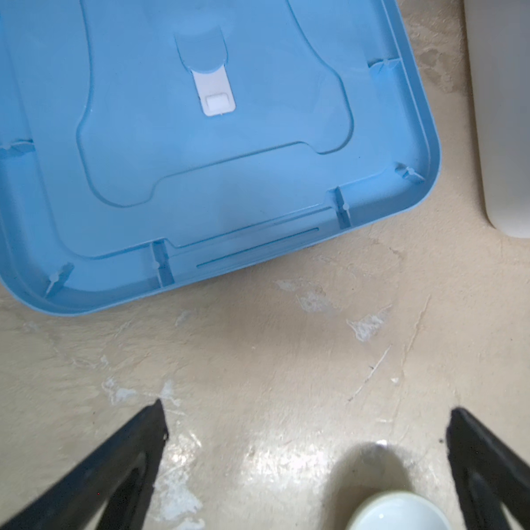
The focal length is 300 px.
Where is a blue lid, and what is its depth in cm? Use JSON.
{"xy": [182, 138], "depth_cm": 17.0}
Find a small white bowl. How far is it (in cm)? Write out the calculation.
Location: (391, 510)
Edge pixels: (356, 510), (441, 510)
Size in the image = 441 - 356 = 85 px
Physical size ~ 4.5 cm
Depth = focal length * physical size / size in the image = 300 * 4.5 / 85 = 15.9 cm
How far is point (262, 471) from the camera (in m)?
0.163
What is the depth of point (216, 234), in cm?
16.6
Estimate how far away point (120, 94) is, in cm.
16.7
